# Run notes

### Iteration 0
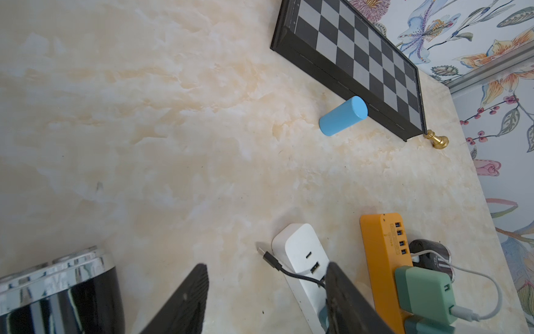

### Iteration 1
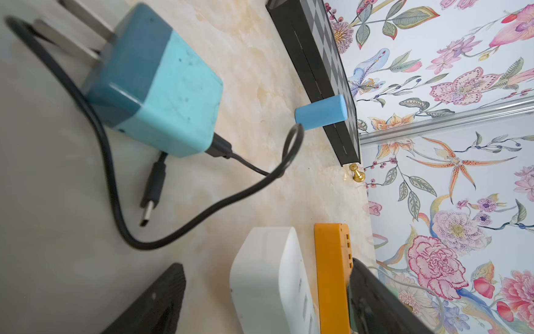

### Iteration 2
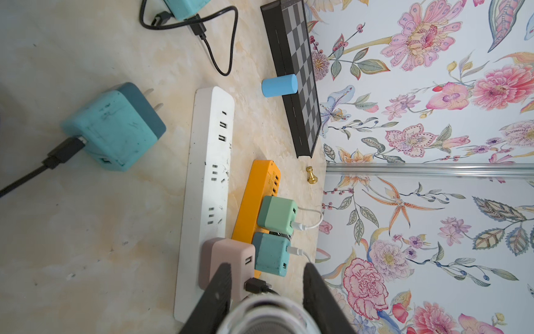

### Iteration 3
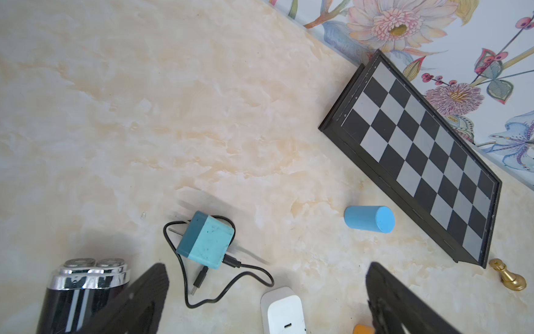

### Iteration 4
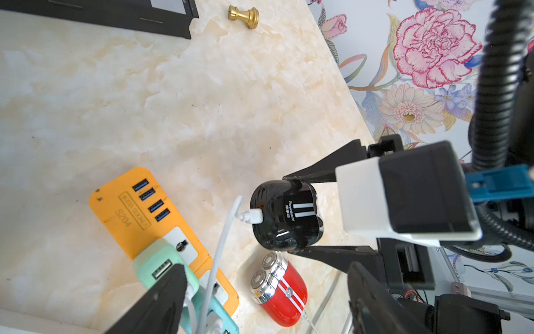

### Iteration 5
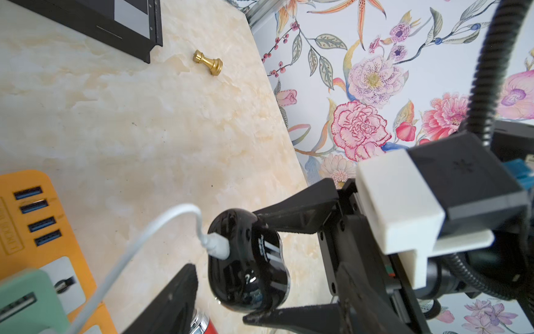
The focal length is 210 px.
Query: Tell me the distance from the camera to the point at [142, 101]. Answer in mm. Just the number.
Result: 256
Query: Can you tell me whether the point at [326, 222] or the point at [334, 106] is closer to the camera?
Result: point at [326, 222]
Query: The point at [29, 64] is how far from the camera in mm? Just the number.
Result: 182
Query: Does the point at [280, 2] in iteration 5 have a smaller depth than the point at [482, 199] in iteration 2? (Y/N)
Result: Y
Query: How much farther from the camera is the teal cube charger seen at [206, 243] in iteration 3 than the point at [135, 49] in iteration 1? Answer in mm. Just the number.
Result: 138
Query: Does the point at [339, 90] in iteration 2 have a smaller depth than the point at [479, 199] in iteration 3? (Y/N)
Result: N
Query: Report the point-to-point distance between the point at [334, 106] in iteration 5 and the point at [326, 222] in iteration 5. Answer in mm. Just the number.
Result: 448
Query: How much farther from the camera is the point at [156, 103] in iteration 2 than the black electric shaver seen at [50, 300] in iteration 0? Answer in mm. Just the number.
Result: 74
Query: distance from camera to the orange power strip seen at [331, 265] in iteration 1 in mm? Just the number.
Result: 234
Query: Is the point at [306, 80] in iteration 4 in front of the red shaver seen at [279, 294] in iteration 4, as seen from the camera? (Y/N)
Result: N
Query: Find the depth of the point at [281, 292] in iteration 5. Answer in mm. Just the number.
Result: 125
